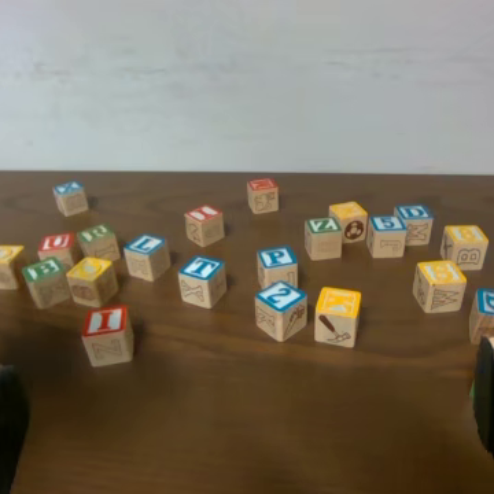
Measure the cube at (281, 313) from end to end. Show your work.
Real size ~ 4.5 cm
Edge pixels: (281, 281), (281, 340)
Size in the image = 340 - 281 = 59 px
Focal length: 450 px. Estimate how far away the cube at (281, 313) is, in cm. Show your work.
Depth = focal length * real size / size in the image = 450 * 4.5 / 59 = 34.3 cm
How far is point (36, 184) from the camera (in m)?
0.636
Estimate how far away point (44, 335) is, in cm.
36.0
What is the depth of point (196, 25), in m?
0.544
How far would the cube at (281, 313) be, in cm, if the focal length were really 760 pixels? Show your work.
Depth = focal length * real size / size in the image = 760 * 4.5 / 59 = 58.0 cm
